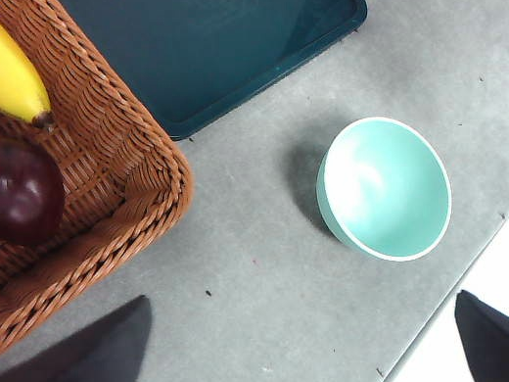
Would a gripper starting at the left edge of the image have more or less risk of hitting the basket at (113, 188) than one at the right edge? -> More.
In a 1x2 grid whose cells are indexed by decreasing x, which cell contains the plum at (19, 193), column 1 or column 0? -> Column 1.
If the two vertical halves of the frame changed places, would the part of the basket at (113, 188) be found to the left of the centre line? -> No.
